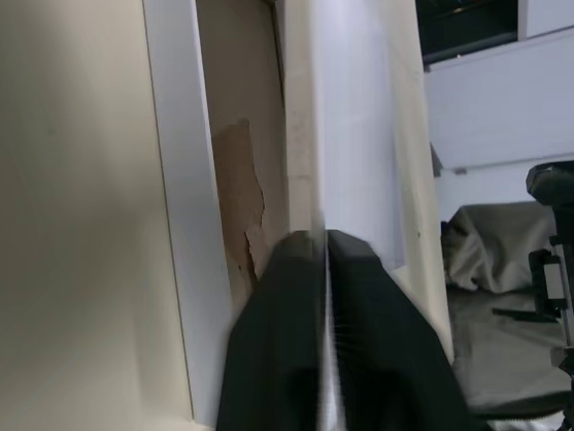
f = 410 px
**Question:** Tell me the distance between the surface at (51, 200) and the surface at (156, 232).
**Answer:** approx 3.4 centimeters

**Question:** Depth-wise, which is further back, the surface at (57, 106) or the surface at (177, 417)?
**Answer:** The surface at (177, 417) sits farther back.

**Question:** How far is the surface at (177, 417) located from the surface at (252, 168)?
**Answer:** approx 9.5 centimeters

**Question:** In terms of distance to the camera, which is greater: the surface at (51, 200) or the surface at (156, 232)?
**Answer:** The surface at (156, 232) is deeper.

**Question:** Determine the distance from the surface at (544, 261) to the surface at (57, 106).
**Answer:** About 23.7 centimeters apart.

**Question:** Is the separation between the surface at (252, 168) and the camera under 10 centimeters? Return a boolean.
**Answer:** false

